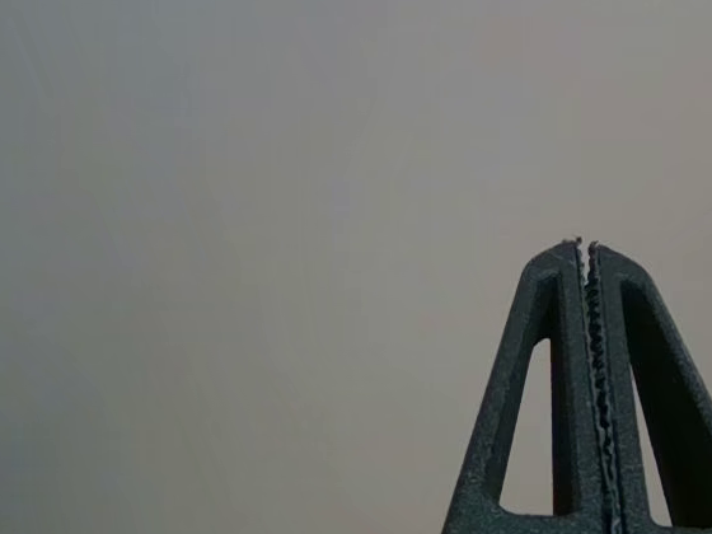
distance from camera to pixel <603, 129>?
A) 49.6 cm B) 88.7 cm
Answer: A)
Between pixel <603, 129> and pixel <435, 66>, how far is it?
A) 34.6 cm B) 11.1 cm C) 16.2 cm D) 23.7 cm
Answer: B)
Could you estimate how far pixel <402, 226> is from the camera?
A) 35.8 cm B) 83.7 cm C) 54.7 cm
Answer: C)
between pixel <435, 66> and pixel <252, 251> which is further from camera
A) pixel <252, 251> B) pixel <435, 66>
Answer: A)
